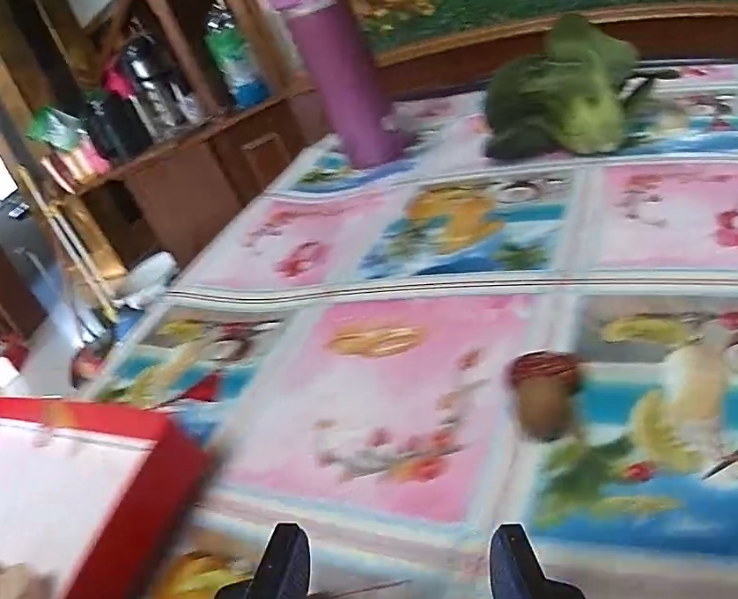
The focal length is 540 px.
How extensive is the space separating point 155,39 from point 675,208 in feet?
5.872

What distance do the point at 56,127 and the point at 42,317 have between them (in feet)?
6.817

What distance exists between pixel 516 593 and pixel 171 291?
373mm

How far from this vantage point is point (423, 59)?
3.950 feet

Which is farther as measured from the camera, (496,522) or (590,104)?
(590,104)

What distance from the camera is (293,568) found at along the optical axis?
0.322 ft

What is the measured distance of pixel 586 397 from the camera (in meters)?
0.192

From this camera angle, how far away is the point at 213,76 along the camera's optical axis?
1447 mm

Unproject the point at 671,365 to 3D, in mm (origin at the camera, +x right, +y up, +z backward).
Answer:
(118, -22, -187)

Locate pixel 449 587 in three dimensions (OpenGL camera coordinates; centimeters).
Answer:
(2.5, -8.9, -15.0)

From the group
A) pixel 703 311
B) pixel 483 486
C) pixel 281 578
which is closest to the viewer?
pixel 281 578

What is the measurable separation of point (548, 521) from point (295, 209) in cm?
37.0

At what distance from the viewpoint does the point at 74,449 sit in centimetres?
27.8

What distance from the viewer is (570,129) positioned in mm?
356

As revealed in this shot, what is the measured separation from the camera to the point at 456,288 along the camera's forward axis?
28.2 cm

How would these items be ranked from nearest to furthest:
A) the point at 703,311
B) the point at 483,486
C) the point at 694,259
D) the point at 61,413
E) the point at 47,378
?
the point at 483,486, the point at 703,311, the point at 694,259, the point at 61,413, the point at 47,378

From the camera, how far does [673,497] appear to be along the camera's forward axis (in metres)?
0.144

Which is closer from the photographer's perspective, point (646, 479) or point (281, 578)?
point (281, 578)

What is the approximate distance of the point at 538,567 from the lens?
9.0 centimetres

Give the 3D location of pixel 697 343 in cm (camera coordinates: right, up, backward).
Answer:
(13.2, -1.3, -19.0)

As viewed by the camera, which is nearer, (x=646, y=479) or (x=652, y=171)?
(x=646, y=479)

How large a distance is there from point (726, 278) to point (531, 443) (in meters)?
0.129

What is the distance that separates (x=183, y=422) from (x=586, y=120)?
31.9 cm
